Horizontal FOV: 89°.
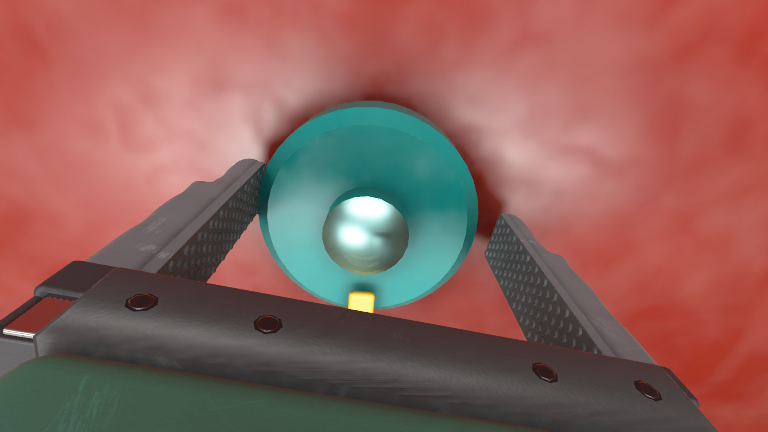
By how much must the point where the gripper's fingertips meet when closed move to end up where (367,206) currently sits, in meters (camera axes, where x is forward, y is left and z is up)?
(-0.032, 0.005, 0.001)

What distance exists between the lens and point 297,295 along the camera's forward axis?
0.221 meters

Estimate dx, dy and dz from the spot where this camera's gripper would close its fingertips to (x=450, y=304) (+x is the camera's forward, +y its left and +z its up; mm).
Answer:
(36, -39, -53)

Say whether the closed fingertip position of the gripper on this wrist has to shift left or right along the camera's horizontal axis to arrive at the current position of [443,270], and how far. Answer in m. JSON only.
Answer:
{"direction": "right", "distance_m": 0.029}

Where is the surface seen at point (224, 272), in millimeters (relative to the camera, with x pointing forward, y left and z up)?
(216, 88, -31)

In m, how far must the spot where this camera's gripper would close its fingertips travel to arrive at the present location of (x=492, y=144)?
0.062

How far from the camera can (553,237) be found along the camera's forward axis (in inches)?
8.04

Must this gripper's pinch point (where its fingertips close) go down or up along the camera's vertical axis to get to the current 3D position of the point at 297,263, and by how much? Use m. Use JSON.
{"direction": "down", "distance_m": 0.024}

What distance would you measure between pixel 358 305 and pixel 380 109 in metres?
0.088

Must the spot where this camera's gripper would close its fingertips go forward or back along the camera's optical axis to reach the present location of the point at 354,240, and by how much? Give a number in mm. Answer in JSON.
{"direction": "back", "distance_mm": 30}

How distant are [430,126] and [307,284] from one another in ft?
0.302

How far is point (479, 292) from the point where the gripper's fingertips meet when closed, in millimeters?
78

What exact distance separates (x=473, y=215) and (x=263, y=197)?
9.3cm

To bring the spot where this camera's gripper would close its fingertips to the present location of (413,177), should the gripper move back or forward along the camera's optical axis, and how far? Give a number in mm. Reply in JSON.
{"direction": "back", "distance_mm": 22}

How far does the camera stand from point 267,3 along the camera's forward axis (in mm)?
164

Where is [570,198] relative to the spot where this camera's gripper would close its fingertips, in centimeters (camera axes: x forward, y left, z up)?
(1.0, -9.5, 0.6)

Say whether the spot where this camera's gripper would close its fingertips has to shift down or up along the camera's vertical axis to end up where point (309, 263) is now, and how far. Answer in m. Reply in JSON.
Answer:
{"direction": "down", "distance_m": 0.024}

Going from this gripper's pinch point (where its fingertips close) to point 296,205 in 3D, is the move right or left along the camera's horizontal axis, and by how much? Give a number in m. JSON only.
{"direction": "left", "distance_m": 0.036}

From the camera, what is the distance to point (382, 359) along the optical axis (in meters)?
0.065

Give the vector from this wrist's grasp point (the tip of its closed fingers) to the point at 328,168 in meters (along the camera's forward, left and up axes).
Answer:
(-0.023, 0.022, 0.017)
